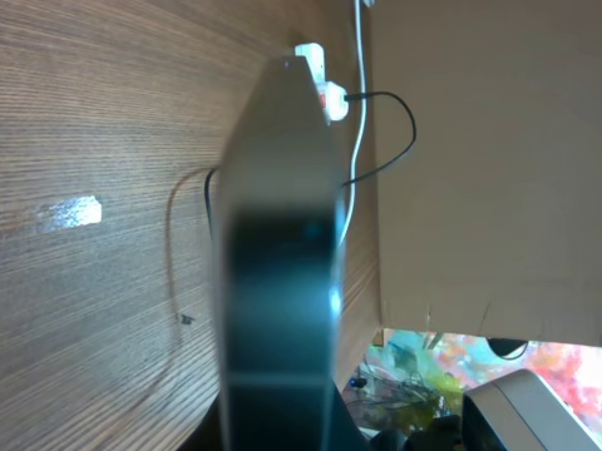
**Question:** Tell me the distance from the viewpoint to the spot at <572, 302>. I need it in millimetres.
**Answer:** roughly 826 mm

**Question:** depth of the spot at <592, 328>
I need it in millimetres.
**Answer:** roughly 822 mm

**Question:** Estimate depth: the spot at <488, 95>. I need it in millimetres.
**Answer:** roughly 816 mm

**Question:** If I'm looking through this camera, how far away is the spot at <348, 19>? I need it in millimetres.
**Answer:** roughly 745 mm

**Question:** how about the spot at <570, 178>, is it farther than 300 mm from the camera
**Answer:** yes

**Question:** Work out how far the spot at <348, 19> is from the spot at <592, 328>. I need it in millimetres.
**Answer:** roughly 765 mm

